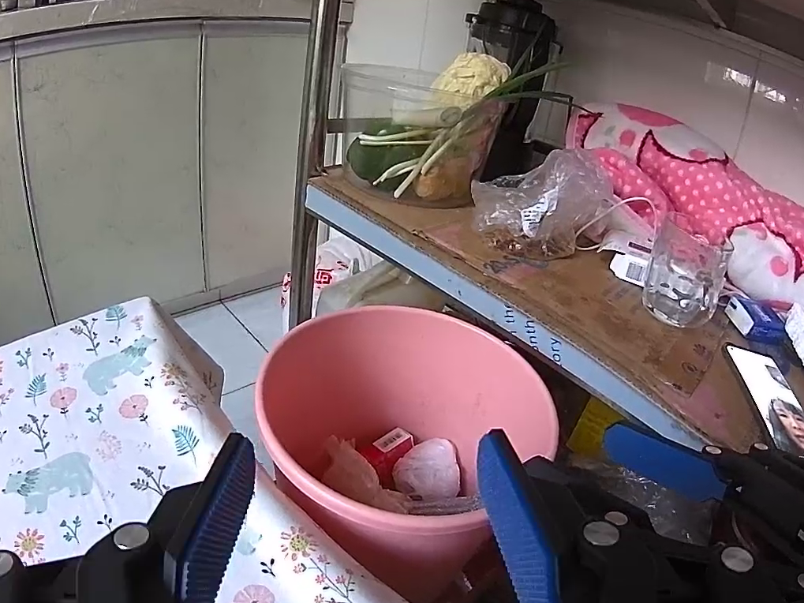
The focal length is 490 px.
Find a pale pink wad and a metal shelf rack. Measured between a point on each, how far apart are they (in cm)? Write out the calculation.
Pale pink wad: at (431, 466), depth ≈ 45.8 cm
Metal shelf rack: at (532, 328), depth ≈ 44.4 cm
Difference across the image ≈ 16.4 cm
Depth difference = 45.8 - 44.4 = 1.4 cm
Straight-line distance = sqrt(difference across the image^2 + depth difference^2) = sqrt(16.4^2 + 1.4^2) = 16.5 cm
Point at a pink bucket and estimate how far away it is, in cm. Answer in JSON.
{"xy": [295, 415], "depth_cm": 39.2}
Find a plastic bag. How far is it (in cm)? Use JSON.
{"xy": [540, 202], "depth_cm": 44.6}
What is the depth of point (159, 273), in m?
1.080
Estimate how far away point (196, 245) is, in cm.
110.8
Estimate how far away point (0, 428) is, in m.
0.270
